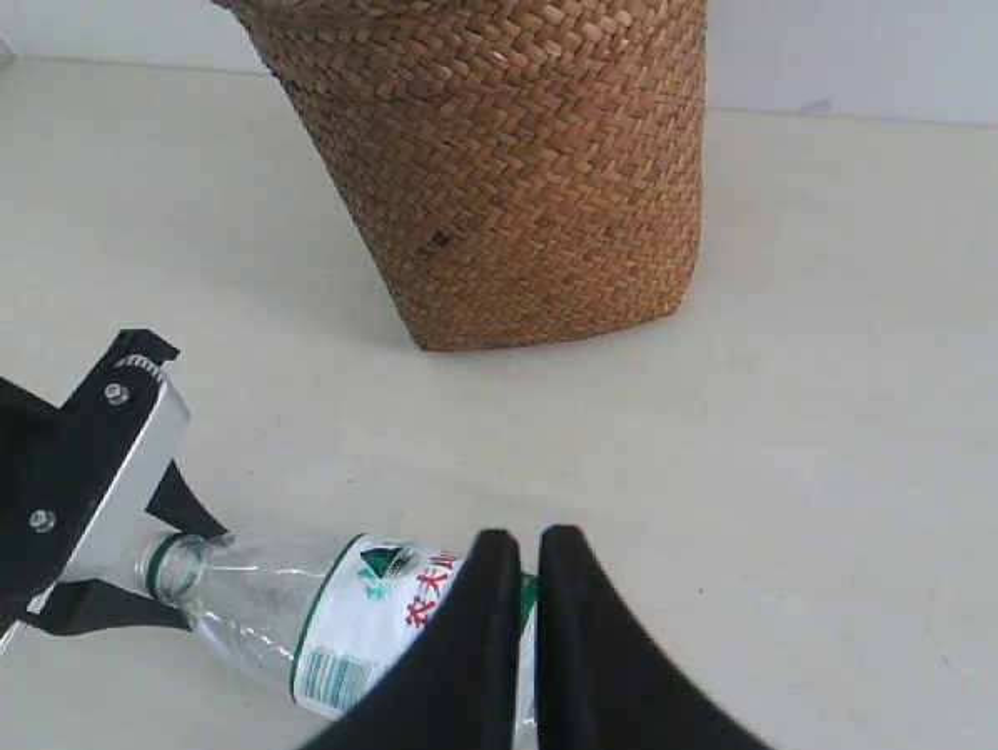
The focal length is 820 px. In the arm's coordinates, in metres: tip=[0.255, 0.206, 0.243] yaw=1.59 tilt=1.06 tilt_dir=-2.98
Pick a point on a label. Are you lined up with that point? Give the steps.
Label: at (367, 610)
Spot straight below the gripper: below the picture
Gap right in the picture ~ -0.108 m
Gap up in the picture ~ 0.085 m
Picture right, in the arm's axes = (cos(yaw), sin(yaw)) = (cos(1.59), sin(1.59)) = (-0.019, 1.000)
Picture up, in the arm's axes = (-sin(yaw), cos(yaw)) = (-1.000, -0.019)
Move = gap right * picture right + gap up * picture up = -0.108 * (-0.019, 1.000) + 0.085 * (-1.000, -0.019) = (-0.083, -0.110) m
Target = tip + move = (0.255, 0.206) + (-0.083, -0.110) = (0.172, 0.096) m
Length of the move = sqrt((-0.083)**2 + (-0.110)**2) = 0.138 m
Lined up (within 0.02 m)? 0.138 >= 0.02, so no
